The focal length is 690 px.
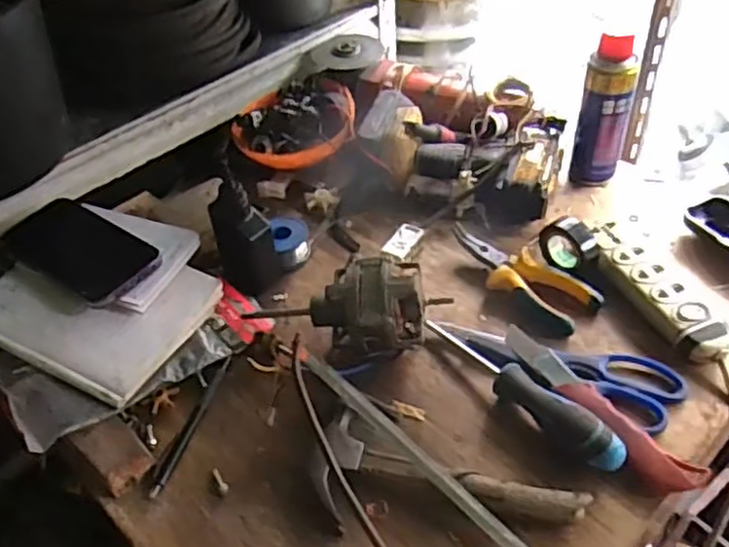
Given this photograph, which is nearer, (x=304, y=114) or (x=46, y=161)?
(x=46, y=161)

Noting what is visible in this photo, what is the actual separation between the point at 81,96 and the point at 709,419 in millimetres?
687

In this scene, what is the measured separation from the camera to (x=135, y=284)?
2.017ft

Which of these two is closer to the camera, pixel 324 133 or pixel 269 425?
pixel 269 425

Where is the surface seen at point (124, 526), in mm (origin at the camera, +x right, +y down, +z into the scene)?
(-187, 196, 531)

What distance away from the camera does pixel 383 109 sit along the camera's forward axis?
789 mm

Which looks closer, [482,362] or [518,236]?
[482,362]

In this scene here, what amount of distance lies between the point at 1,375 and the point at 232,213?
0.799ft

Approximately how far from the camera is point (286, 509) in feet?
1.738

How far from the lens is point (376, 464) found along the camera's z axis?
0.535m

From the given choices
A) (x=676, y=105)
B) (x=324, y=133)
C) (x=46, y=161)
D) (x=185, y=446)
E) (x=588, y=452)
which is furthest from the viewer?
(x=676, y=105)

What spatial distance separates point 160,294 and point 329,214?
0.225 m

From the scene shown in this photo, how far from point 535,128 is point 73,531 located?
701mm

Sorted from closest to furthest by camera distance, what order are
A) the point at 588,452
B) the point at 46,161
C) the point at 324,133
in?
the point at 588,452 < the point at 46,161 < the point at 324,133

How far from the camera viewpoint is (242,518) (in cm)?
52.7

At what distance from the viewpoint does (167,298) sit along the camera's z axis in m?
0.627

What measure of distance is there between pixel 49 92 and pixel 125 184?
0.144 meters

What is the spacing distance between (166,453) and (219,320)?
137mm

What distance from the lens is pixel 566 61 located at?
0.946m

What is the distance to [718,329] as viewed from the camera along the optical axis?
594mm

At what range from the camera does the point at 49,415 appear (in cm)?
54.1

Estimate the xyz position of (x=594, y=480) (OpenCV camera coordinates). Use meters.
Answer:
(0.173, 0.156, 0.530)

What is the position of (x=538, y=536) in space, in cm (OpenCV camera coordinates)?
(12.6, 19.1, 50.9)
